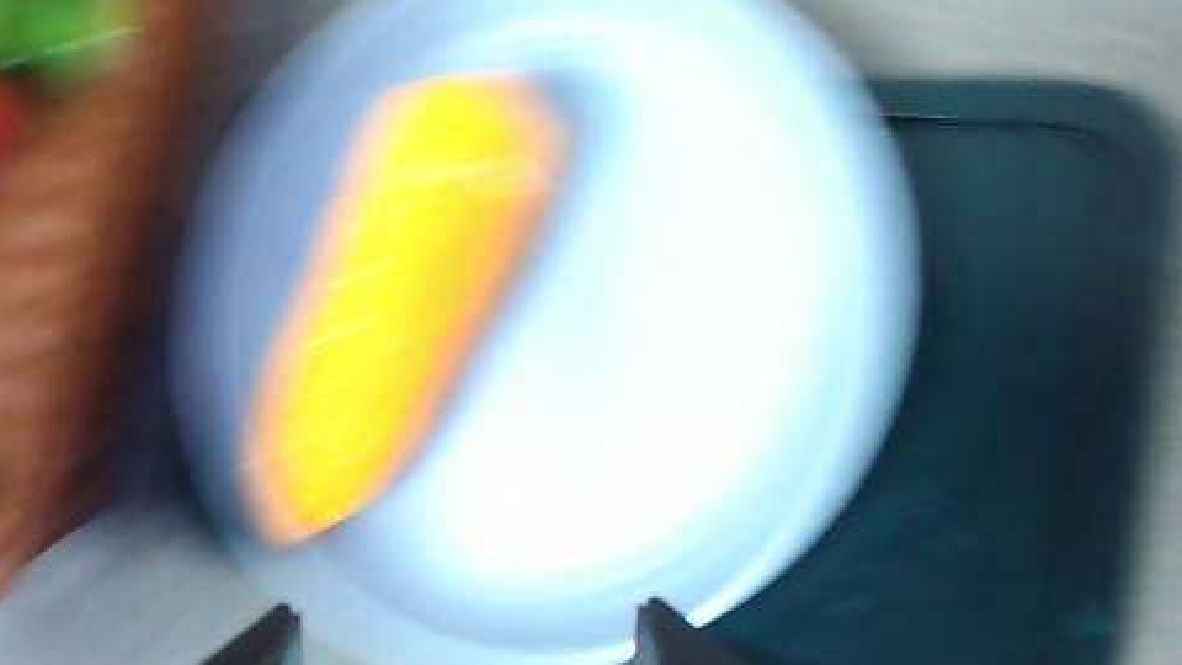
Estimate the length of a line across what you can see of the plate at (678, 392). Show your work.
Real size: about 22.8 cm
Edges: (192, 470), (887, 142)
Size in the image = sqrt((887 - 192)^2 + (470 - 142)^2) = 769 px
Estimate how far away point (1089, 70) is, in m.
0.265
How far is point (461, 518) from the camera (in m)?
0.311
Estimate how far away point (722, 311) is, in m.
0.286
